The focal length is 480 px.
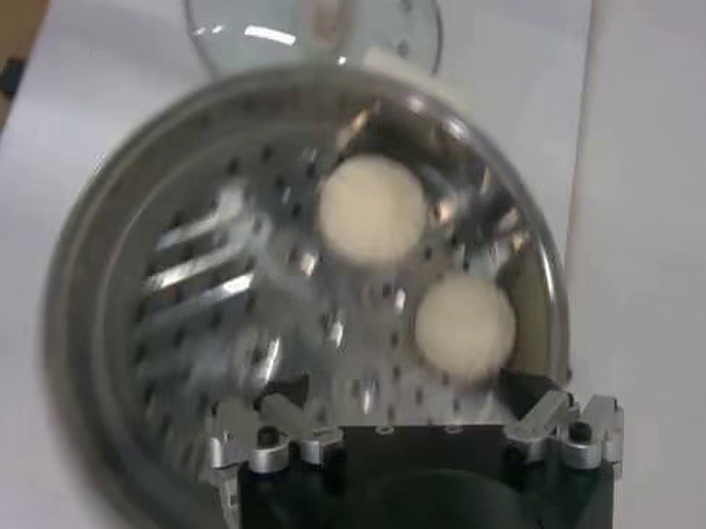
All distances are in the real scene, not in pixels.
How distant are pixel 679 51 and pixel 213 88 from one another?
0.67 meters

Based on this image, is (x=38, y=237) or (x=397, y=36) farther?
(x=397, y=36)

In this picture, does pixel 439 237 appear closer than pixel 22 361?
Yes

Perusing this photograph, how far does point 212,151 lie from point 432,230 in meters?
0.17

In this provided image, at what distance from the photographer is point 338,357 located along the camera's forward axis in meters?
0.33

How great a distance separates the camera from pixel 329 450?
0.501 ft

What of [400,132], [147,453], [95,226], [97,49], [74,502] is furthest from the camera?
[97,49]

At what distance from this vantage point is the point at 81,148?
456 millimetres

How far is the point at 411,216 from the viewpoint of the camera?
12.41 inches

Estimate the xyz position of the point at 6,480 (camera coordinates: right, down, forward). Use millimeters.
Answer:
(-284, 178, 403)

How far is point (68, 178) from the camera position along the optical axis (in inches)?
17.69

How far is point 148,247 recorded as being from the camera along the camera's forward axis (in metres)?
0.32

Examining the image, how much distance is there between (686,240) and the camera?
57.0 cm

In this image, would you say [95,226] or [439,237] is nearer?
[95,226]

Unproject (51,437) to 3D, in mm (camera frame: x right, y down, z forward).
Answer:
(-255, 147, 414)

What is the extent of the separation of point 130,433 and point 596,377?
0.47 meters

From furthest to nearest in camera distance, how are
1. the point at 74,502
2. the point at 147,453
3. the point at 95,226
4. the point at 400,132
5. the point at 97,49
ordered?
the point at 97,49 > the point at 74,502 > the point at 400,132 > the point at 147,453 > the point at 95,226

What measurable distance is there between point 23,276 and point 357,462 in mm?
404

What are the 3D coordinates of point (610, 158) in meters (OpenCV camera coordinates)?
(0.322, -0.132, 0.572)

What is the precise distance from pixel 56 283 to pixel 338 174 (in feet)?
0.57

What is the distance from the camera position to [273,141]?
34.4 centimetres

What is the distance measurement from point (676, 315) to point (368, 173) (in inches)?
18.42

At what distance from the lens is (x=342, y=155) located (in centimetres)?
35.4
